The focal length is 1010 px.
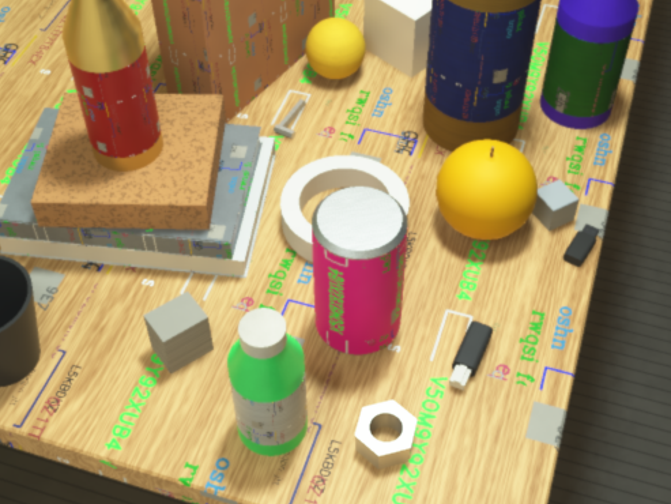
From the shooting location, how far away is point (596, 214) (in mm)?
852

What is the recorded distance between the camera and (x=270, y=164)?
34.88 inches

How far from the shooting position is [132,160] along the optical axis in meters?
0.782

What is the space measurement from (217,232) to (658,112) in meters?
1.245

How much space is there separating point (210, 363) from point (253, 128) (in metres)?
0.216

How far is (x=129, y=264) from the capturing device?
0.819 meters

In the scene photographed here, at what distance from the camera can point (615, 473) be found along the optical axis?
1.357 meters

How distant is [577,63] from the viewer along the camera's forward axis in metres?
0.863

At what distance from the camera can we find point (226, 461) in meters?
0.707

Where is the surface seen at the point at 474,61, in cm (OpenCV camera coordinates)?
(11.2, -15.4, 81.7)

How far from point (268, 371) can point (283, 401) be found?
0.030 m

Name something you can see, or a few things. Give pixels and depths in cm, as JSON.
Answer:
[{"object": "bottle", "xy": [268, 384], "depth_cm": 64.3}, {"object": "plug", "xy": [581, 245], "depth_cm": 81.7}, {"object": "hex key", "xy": [287, 120], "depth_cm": 91.9}, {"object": "block", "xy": [555, 205], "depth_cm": 82.4}]

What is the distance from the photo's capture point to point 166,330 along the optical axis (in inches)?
28.66

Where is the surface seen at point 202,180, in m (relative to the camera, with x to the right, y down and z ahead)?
(-0.103, -0.055, 0.783)
